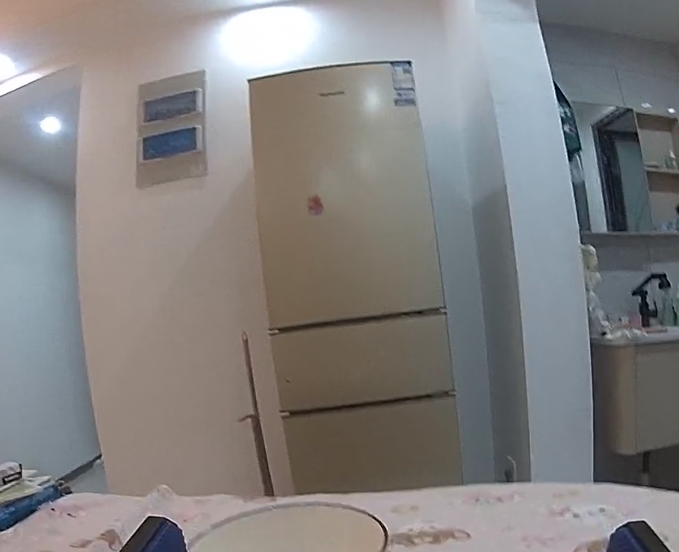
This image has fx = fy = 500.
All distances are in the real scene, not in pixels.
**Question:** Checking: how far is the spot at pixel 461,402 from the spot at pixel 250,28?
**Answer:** 1.89 metres

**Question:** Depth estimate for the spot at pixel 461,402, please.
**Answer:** 1.90 metres

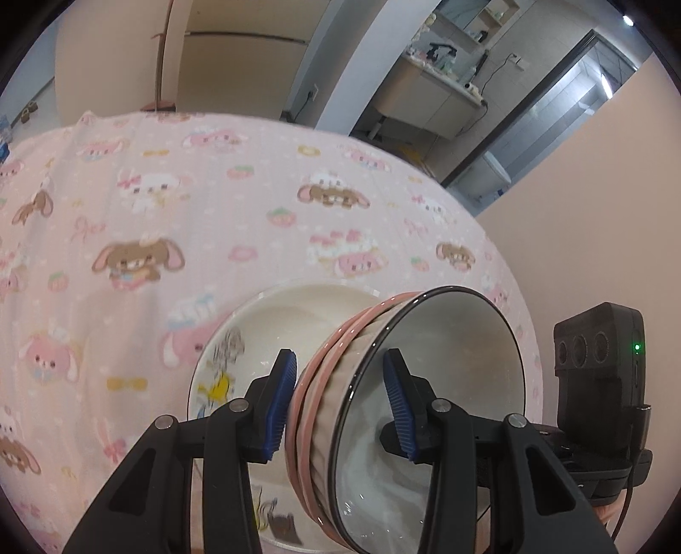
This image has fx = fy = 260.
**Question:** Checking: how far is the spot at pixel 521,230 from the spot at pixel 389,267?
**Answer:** 0.44 metres

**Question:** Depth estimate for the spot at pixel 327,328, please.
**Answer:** 0.21 metres

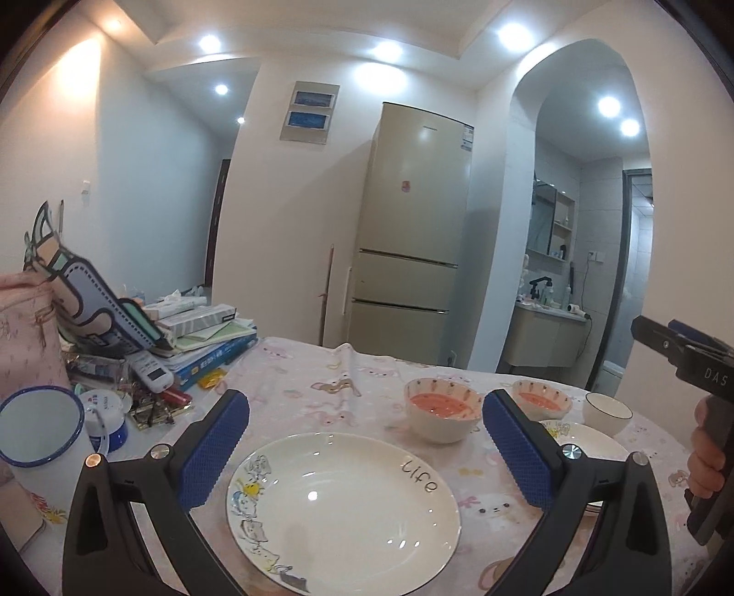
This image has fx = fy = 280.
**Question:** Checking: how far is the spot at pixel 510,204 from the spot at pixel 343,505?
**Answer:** 1.72 metres

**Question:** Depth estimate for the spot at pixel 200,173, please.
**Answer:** 2.99 metres

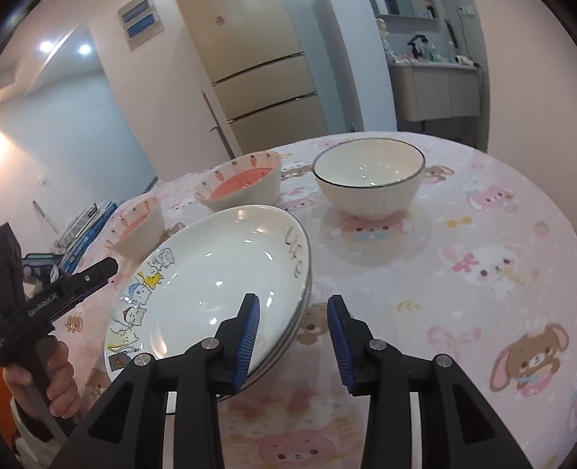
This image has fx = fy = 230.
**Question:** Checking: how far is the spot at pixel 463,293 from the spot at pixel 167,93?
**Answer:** 1.98 metres

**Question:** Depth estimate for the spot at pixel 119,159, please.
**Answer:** 2.61 metres

